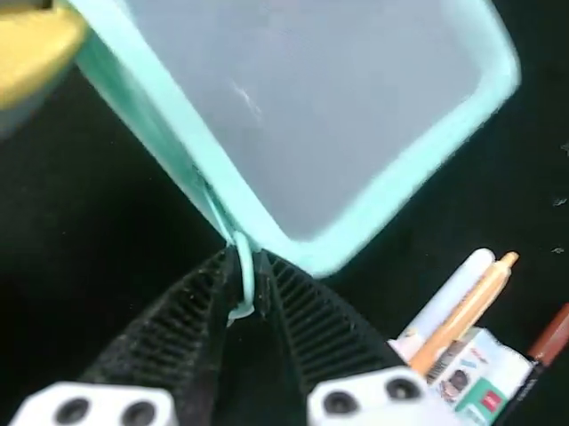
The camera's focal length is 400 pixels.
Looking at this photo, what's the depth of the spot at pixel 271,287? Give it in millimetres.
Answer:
Approx. 113 mm
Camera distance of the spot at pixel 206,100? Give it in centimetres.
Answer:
Approx. 20.8 cm
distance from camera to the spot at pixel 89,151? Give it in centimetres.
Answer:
Approx. 21.5 cm
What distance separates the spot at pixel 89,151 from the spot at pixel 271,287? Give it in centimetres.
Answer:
Approx. 15.1 cm
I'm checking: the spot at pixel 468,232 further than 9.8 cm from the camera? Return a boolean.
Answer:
True
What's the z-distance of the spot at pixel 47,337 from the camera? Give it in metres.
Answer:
Approx. 0.202 m
